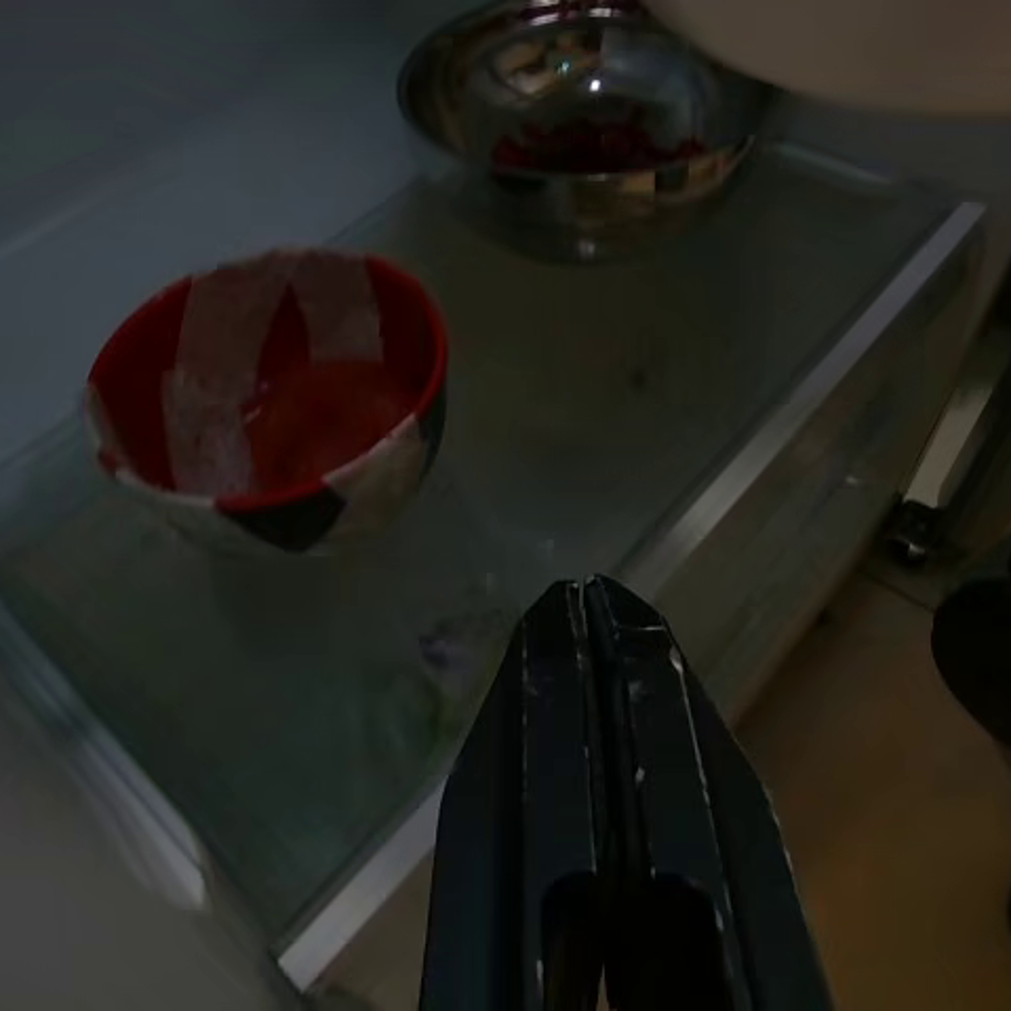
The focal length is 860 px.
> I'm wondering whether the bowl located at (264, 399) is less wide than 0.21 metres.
Yes
